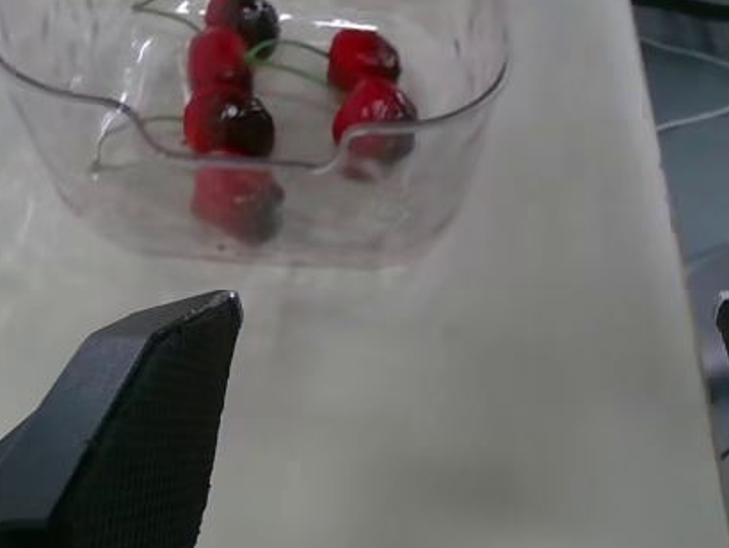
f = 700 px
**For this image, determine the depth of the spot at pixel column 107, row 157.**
Estimated at 253 millimetres.

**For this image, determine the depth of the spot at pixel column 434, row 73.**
Estimated at 306 millimetres.

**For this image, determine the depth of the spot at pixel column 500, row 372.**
Estimated at 225 millimetres.

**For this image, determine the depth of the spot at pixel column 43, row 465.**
Estimated at 62 millimetres.

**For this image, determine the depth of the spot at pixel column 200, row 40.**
Estimated at 265 millimetres.

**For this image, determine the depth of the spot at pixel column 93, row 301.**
Estimated at 231 millimetres.

